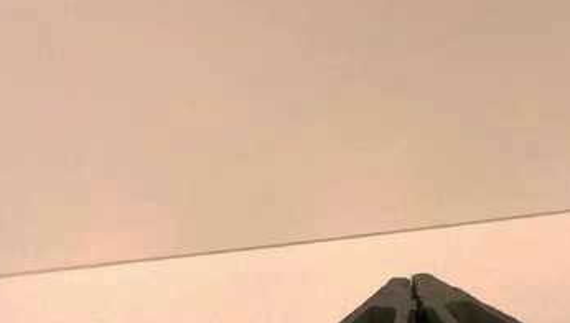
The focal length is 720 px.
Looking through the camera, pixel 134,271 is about 710 mm away.
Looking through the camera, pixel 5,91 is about 624 mm away.
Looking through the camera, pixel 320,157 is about 671 mm away.
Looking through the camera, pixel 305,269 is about 687 mm away.
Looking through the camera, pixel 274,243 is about 722 mm away.
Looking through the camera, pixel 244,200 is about 693 mm away.
